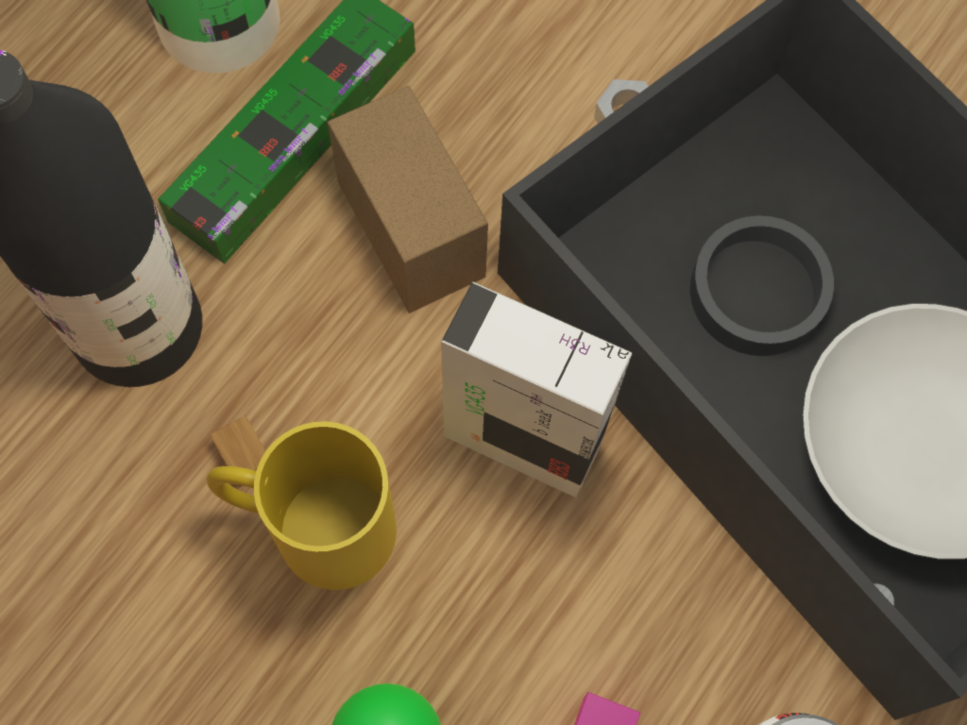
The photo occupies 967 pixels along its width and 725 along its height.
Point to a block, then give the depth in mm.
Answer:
[239,445], 895 mm

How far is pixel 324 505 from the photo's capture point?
896 mm

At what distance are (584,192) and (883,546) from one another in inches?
11.64

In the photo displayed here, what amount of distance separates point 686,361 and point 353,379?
21.9cm

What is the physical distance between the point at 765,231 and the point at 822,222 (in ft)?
0.158

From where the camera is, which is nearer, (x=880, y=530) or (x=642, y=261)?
(x=880, y=530)

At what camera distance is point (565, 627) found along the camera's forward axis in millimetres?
877

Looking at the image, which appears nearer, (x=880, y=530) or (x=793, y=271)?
(x=880, y=530)

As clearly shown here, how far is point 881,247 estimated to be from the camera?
0.964 meters

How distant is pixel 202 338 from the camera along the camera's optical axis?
3.074 ft

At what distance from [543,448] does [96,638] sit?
0.299 metres

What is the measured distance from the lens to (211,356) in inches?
36.73

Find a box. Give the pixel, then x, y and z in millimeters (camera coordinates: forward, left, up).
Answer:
[409, 198], at (879, 46, 102)

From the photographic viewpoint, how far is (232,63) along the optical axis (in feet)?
3.272

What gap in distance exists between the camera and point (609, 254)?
95.9 cm

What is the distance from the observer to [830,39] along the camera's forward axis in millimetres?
929

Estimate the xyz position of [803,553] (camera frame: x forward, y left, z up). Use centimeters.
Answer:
(80.8, -18.2, -10.9)

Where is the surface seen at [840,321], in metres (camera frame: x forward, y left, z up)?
(0.945, -0.239, 0.027)

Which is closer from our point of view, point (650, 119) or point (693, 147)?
point (650, 119)
